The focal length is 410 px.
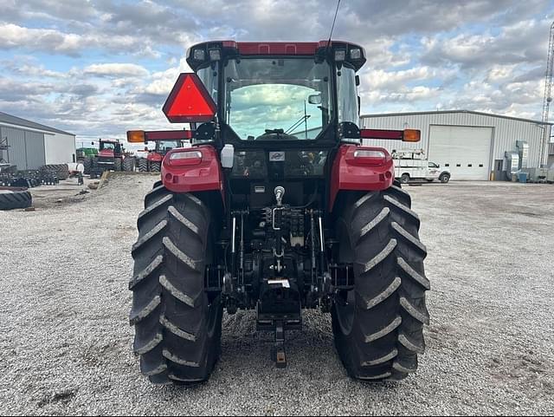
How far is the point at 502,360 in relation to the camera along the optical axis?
3486 millimetres

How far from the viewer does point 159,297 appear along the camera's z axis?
2662 millimetres

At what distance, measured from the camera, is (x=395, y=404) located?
2.76 m

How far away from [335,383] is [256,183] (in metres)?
1.71

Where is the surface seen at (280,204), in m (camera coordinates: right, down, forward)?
(0.02, -0.03, 3.26)

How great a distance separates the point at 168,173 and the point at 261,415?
174cm

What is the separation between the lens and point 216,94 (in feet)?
11.6

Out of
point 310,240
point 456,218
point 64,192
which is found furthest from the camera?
point 64,192

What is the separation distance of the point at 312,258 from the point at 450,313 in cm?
237

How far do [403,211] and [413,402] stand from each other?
1297 mm

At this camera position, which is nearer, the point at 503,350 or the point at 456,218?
the point at 503,350

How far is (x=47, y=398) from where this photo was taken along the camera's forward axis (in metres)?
2.89

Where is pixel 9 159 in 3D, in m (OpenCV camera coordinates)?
(-21.34, -3.93, 33.00)

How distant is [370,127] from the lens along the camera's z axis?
3428 cm

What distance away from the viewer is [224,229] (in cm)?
361

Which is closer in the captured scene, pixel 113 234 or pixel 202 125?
pixel 202 125

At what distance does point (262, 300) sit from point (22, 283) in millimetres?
4349

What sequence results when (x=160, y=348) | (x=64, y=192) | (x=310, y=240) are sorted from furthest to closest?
(x=64, y=192) → (x=310, y=240) → (x=160, y=348)

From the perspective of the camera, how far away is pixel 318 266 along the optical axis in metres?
3.19

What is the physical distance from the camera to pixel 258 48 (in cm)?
351

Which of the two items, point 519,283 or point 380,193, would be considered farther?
point 519,283

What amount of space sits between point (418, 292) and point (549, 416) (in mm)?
1136

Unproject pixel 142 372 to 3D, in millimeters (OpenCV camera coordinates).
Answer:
(-876, 1065, 2697)
